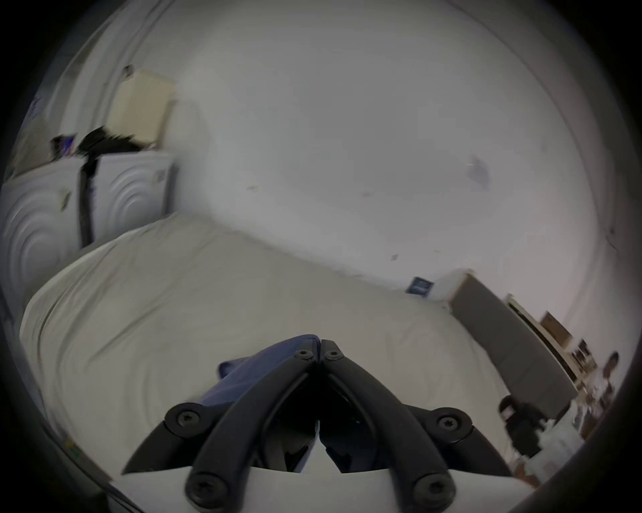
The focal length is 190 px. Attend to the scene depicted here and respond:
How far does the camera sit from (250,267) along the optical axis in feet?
2.58

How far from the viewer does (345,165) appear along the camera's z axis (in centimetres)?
98.0

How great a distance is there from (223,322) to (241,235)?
0.66 m

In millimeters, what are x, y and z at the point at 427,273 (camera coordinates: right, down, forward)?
(746, 111, 1202)

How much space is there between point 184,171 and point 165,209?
34.5 cm

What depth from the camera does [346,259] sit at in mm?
1186

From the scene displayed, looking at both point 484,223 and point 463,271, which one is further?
point 463,271

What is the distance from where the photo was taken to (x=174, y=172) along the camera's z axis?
3.312 feet

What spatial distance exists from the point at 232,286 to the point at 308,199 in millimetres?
662

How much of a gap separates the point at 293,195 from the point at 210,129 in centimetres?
73.2

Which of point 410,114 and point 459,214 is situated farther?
point 459,214

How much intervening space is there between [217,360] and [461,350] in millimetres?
1050

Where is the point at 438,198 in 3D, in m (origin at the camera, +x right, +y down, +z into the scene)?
(0.732, -0.370, 1.008)

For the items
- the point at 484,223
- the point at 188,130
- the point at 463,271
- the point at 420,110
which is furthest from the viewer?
the point at 463,271

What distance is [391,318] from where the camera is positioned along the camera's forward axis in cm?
84.3

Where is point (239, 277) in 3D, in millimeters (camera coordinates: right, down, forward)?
(-318, 79, 696)

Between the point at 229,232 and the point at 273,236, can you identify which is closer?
the point at 229,232

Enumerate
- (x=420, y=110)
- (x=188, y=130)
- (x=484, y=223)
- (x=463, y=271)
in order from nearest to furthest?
(x=420, y=110)
(x=188, y=130)
(x=484, y=223)
(x=463, y=271)

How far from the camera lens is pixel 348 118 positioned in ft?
2.85

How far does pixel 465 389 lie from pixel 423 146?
1.26 metres

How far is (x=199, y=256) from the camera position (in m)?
0.70

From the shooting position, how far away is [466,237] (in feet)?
3.57

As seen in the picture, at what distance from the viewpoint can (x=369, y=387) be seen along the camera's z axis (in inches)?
2.47
